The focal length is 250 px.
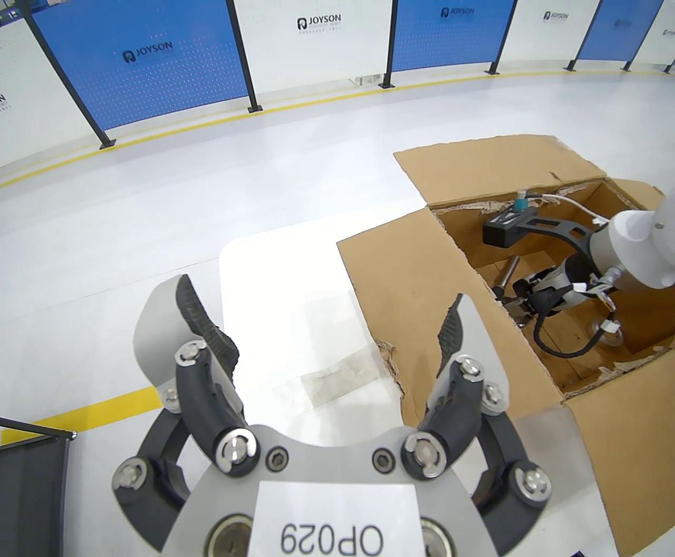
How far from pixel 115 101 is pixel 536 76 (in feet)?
14.666

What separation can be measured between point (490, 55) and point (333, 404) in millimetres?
4001

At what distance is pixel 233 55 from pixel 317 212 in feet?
5.802

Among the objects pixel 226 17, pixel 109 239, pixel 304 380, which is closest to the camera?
pixel 304 380

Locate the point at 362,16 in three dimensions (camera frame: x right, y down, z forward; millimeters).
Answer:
(314, -2357, 2070)

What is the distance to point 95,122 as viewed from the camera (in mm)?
2042

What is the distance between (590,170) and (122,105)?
3062mm

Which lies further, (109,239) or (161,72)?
(161,72)

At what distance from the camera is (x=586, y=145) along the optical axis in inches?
73.89

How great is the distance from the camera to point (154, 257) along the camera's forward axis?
1343 mm

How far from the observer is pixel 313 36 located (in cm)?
209.1

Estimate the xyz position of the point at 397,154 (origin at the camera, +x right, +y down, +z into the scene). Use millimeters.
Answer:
(103, -187, 360)

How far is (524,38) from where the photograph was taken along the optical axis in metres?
2.539

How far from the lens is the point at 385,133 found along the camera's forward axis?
6.583 ft

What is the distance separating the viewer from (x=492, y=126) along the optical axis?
2.039 m

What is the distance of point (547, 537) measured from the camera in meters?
0.259

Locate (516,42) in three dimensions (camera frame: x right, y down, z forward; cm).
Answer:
(213.9, -273.7, 256.2)

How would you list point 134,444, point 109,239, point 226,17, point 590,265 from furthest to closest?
point 226,17 > point 109,239 > point 134,444 > point 590,265

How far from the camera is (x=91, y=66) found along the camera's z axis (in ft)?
5.736

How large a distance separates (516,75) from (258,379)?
422.6cm

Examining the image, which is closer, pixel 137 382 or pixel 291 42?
pixel 137 382

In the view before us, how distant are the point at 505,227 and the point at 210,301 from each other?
3.772 feet
